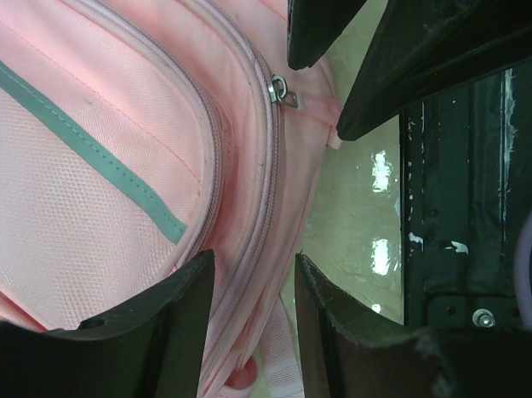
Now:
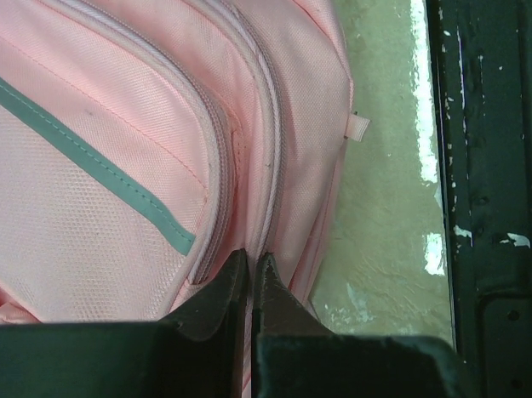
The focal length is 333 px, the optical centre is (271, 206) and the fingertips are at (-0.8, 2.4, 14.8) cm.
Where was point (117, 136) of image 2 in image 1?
[114, 127]
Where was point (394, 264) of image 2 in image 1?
[356, 264]
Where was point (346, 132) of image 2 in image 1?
[328, 141]
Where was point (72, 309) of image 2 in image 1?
[55, 292]
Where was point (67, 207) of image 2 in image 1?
[57, 191]
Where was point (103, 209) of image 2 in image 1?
[94, 196]
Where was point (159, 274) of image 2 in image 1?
[148, 260]
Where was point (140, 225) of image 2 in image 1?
[131, 213]
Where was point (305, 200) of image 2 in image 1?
[290, 201]
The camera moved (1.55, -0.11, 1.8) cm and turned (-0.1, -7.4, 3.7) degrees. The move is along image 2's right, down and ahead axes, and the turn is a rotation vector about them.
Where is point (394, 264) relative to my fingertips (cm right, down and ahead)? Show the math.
Match in image 1: (356, 264)
Lens distortion: small
Without the rotation = (356, 264) rotated by (0.1, 7.4, -3.7) degrees = (407, 259)
Parallax in x = 407 - 394 = 13 px
Pixels from centre = 407 - 271 = 136 px
Depth = (focal length × move right - pixels from centre × move ahead) / parallax = (333 × 1.55 - 136 × 1.8) / 13 = (516.15 - 244.8) / 13 = 271.35 / 13 = 20.9 cm
Right of the camera = (x - centre x) × depth / focal length = (394 - 271) × 20.9 / 333 = 7.7 cm
Down from the camera = (y - centre y) × depth / focal length = (264 - 206) × 20.9 / 333 = 3.6 cm
From the fingertips = (right, down, depth) - fingertips = (7.7, 3.6, 20.9) - (-0.8, 2.4, 14.8) = (8.5, 1.2, 6.1) cm
Between the fingers? no
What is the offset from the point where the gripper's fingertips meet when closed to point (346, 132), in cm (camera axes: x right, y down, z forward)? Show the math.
Match in image 1: (328, 141)
Lens distortion: small
Without the rotation = (328, 141) rotated by (0.1, 7.4, -3.7) degrees = (369, 133)
Parallax in x = 369 - 346 = 23 px
Pixels from centre = 369 - 271 = 98 px
Depth = (focal length × move right - pixels from centre × move ahead) / parallax = (333 × 1.55 - 98 × 1.8) / 23 = (516.15 - 176.4) / 23 = 339.75 / 23 = 14.8 cm
Right of the camera = (x - centre x) × depth / focal length = (346 - 271) × 14.8 / 333 = 3.3 cm
Down from the camera = (y - centre y) × depth / focal length = (132 - 206) × 14.8 / 333 = -3.3 cm
From the fingertips = (right, down, depth) - fingertips = (3.3, -3.3, 14.8) - (-0.8, 2.4, 14.8) = (4.1, -5.7, 0.0) cm
Between the fingers? no
